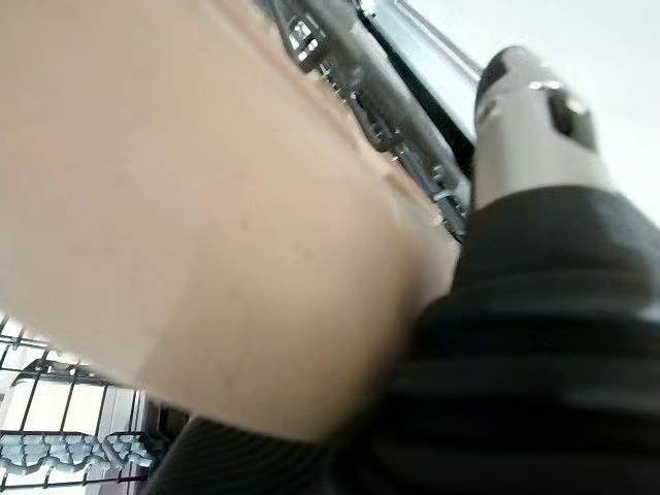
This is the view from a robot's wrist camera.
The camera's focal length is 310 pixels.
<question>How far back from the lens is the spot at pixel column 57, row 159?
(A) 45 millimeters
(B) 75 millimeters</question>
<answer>(A)</answer>
